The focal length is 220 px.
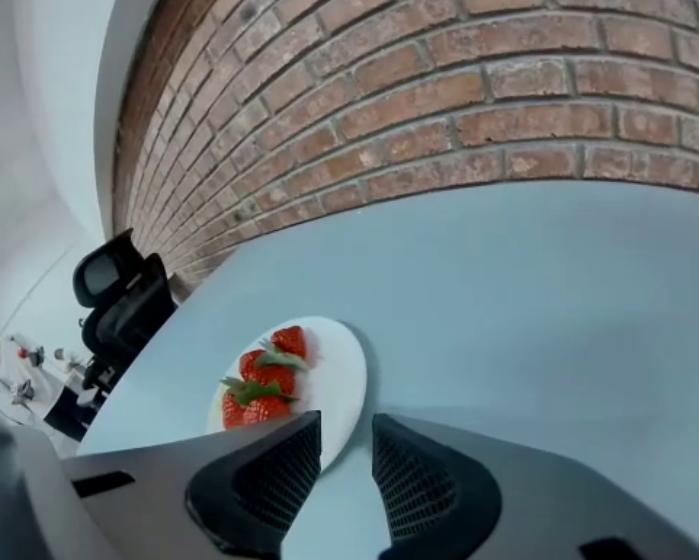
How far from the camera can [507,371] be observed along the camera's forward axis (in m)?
0.11

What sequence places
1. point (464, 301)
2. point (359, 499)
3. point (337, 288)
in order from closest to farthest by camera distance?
1. point (359, 499)
2. point (464, 301)
3. point (337, 288)

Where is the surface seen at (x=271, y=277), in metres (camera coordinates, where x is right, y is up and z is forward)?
(-0.138, 0.007, 0.374)

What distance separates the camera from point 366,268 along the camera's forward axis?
26.7cm

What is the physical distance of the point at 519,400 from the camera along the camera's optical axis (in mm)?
98

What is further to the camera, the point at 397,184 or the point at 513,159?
the point at 397,184

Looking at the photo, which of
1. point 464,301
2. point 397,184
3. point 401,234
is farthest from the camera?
point 397,184

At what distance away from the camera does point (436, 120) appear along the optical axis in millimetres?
282

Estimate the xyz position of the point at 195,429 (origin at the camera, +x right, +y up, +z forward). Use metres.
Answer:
(-0.166, -0.157, 0.173)

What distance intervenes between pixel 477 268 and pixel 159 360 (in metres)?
0.55

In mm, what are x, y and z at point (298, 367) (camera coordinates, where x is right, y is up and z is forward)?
(-43, -73, 173)

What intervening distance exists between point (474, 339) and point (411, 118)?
0.33 meters

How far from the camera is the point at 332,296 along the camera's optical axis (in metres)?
0.25

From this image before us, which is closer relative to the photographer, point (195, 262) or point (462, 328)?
point (462, 328)

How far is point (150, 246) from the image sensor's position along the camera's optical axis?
1278mm

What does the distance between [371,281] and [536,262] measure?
6.51 inches

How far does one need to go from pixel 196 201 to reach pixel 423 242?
0.78m

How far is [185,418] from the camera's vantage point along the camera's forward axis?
19.2 centimetres

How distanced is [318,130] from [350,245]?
0.23 metres

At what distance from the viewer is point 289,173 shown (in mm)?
455

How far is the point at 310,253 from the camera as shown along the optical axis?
37.3cm

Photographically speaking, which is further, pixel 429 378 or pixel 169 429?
pixel 169 429

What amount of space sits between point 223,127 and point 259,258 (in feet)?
1.08
